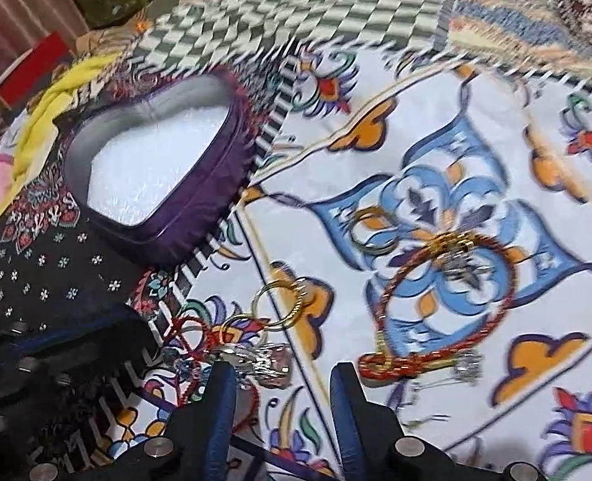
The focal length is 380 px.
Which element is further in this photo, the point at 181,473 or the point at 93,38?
the point at 93,38

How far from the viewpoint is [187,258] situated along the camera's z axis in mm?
170

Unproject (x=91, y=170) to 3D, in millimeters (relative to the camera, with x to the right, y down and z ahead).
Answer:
(-111, -41, 187)

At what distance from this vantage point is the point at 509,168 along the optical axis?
0.486ft

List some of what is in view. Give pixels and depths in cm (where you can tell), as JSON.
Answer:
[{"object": "gold ring", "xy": [283, 298]}, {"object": "small silver charm", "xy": [267, 358], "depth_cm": 13.6}, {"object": "thin ring", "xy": [373, 234]}, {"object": "red-and-gold bracelet", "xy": [445, 298]}]

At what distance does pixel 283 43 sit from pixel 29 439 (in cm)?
23.8

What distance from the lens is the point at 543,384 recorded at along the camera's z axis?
0.10 meters

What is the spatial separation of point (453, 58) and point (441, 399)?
0.17 m

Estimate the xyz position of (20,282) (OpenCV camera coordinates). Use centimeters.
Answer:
(-15.8, 2.0, 17.9)

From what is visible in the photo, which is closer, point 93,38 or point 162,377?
point 162,377

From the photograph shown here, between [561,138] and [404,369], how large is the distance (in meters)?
0.13

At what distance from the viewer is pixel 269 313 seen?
146mm

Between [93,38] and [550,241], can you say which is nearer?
[550,241]

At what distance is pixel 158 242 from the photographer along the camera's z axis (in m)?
0.15

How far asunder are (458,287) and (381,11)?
7.36 inches

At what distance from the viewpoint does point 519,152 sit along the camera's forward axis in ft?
0.49

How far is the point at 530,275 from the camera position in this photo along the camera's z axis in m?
0.13

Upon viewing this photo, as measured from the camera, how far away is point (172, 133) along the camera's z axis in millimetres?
187
